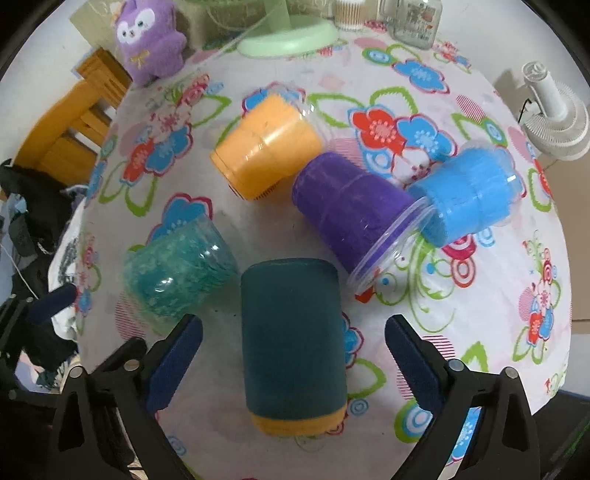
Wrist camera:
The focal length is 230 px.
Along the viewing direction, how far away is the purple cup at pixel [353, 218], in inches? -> The camera is separated from the purple cup at pixel [353, 218] by 4.7 in.
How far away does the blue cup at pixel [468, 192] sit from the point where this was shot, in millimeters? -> The depth of the blue cup at pixel [468, 192] is 115 mm.
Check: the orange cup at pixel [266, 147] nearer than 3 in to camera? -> Nope.
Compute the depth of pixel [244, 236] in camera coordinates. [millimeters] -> In camera coordinates, pixel [244, 236] has a depth of 191 mm.
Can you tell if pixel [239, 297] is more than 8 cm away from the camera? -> Yep.
